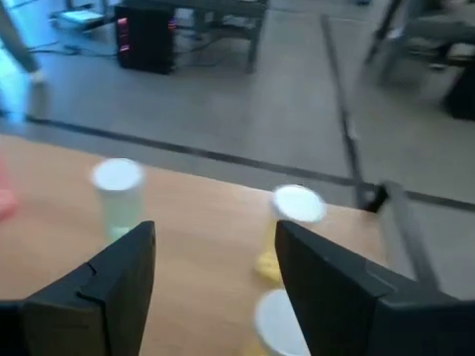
Question: If this photo were flipped top-to-bottom, which side of the small yellow bottle at x=297, y=204 would the cap at x=117, y=173 be on: right or left?
1) right
2) left
Answer: 2)

Question: Panning a tight window horizontally from the cap at x=117, y=173 toward the small yellow bottle at x=297, y=204: is that a pan to the left or right?
1) right
2) left
Answer: 1)

